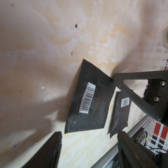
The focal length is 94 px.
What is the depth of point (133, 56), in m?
0.191
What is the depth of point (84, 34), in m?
0.101
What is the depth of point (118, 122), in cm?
20.2
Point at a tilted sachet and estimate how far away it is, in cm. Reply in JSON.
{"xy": [91, 101], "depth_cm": 13.2}
